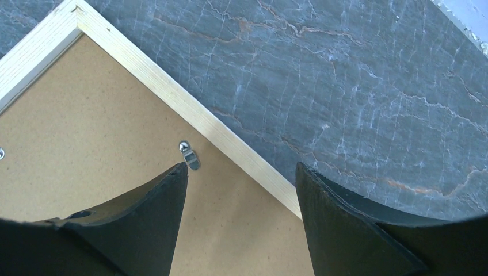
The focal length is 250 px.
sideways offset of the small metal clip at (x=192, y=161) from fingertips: Left by 3.5 centimeters
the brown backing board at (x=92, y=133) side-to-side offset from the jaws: Left by 9.8 centimeters
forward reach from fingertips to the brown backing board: 2.5 centimeters
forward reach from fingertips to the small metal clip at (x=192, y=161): 1.9 centimeters
